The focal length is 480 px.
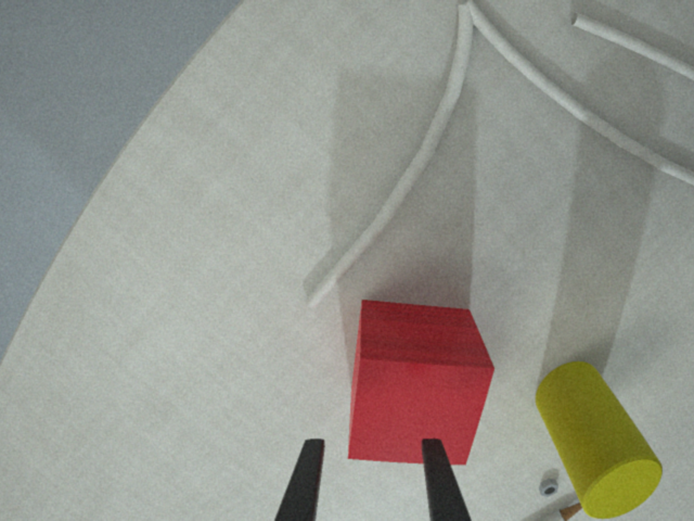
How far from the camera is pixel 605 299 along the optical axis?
0.190 metres

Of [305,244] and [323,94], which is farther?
[305,244]

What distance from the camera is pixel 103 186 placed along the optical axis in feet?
0.594

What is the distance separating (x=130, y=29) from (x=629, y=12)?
2.859 ft

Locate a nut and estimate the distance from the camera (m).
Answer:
[549, 487], 0.231 m

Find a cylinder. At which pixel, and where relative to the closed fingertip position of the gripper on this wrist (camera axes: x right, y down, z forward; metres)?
(596,441), offset (0.086, 0.012, 0.015)

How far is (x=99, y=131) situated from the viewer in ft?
2.733

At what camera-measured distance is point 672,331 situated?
0.639 ft

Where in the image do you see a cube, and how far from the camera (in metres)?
[416, 382], 0.154 metres

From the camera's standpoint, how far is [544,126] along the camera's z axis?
16.6 cm

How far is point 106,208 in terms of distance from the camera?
0.185 metres

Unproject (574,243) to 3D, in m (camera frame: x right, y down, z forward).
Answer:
(0.094, -0.007, 0.182)

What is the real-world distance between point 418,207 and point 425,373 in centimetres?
6.3

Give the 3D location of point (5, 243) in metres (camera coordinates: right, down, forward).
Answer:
(-0.801, -0.039, 0.925)

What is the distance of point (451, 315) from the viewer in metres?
0.187

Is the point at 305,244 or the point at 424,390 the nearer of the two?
the point at 424,390

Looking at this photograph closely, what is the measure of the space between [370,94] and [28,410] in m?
0.254

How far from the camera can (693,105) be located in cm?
15.8

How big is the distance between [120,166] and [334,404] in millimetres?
140
